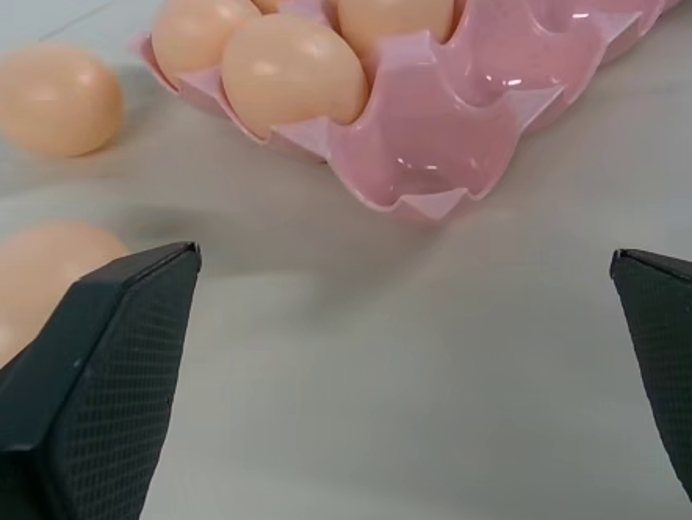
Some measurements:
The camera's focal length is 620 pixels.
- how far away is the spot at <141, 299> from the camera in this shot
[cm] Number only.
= 7.8
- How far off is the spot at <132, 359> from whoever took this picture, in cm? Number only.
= 7.5
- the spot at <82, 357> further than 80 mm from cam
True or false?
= false
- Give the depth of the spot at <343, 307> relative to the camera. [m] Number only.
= 0.166
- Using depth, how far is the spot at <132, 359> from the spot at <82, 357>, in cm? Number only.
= 1.0
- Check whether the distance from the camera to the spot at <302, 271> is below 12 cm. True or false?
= false
